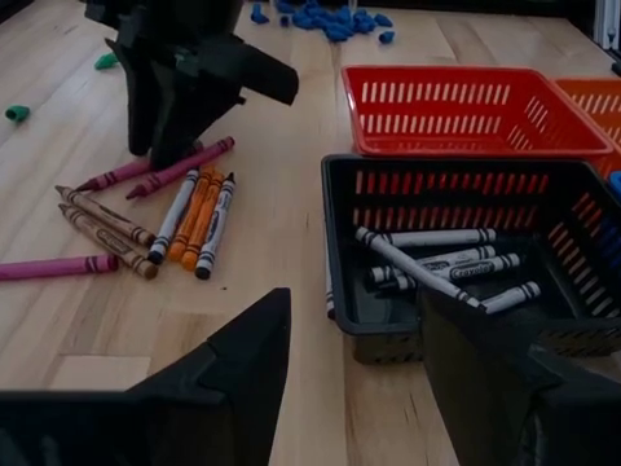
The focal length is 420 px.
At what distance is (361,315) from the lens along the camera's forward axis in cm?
22.2

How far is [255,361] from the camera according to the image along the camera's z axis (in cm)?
6.7

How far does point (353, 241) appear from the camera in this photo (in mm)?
255

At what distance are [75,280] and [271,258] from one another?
0.11 meters

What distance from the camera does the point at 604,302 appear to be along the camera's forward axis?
21.2cm

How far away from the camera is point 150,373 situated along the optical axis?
0.650 ft

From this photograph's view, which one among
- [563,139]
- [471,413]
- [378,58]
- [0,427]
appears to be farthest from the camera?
[378,58]

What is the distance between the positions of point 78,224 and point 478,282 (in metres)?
0.24

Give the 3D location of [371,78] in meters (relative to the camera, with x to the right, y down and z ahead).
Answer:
(0.046, -0.116, 0.312)

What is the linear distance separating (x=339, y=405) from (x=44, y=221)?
8.45 inches

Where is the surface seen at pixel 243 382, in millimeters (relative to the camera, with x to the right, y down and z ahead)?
(-10, 22, 61)

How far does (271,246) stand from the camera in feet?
0.85

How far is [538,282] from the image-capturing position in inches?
9.47

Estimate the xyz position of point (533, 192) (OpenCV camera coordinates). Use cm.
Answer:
(13.5, -2.5, 24.8)

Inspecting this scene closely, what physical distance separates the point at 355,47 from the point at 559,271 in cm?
35.1

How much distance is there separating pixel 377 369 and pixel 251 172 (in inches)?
6.77

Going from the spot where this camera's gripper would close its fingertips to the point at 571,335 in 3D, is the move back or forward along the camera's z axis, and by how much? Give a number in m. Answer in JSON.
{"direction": "forward", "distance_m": 0.064}

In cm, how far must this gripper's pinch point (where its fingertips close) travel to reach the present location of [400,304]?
12.5

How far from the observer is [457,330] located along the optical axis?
81mm

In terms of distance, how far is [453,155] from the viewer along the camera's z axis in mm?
233

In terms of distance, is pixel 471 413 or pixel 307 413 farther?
pixel 307 413

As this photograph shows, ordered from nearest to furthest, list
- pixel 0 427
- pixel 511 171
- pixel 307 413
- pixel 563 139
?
pixel 0 427
pixel 307 413
pixel 511 171
pixel 563 139

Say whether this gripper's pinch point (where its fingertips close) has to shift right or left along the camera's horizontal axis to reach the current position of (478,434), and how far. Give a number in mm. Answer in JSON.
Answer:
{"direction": "right", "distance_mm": 17}

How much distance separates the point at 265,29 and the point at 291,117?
20.9 centimetres

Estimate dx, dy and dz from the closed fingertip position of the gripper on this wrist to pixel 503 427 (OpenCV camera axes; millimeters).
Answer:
(18, 12, -43)

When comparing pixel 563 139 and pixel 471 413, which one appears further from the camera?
pixel 563 139

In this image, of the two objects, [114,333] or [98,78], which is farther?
[98,78]
